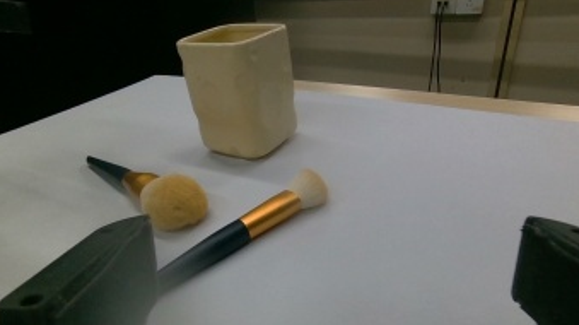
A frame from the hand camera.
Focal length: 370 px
- In camera terms, the target is the cream square ceramic cup at (236, 53): what left/right, up/down and forward/back move should the brush at (304, 195) make to get there? I need it in cm.
- 5.4cm left, 11.4cm up and 2.3cm forward
- Does the cream square ceramic cup have a width smaller than 20cm?
- yes
